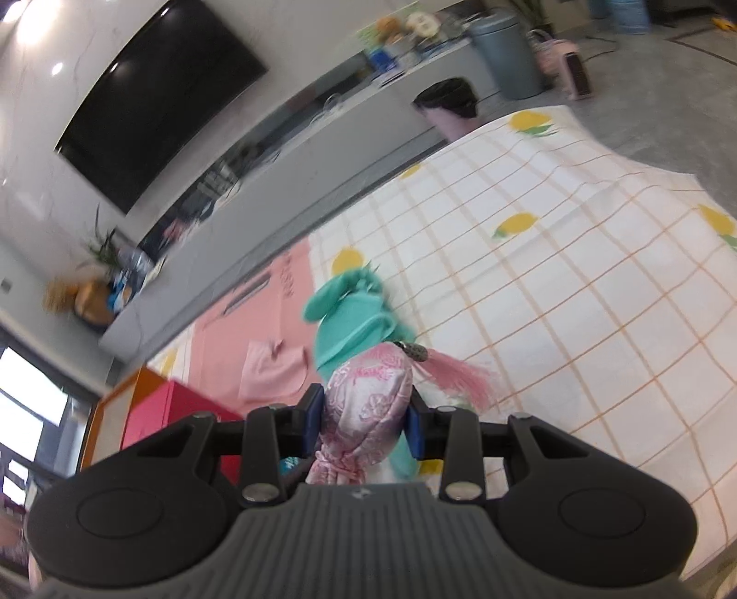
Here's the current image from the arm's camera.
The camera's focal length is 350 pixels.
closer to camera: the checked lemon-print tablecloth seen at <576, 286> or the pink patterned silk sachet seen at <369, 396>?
pink patterned silk sachet

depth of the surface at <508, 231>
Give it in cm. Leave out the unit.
32.6

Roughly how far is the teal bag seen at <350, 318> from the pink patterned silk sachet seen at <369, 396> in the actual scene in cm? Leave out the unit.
22.2

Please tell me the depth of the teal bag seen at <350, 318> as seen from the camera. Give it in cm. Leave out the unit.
34.6

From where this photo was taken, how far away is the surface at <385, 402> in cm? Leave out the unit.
12.3

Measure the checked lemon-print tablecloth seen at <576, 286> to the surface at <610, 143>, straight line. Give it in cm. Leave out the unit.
101.3

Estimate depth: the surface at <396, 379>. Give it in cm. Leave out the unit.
12.7

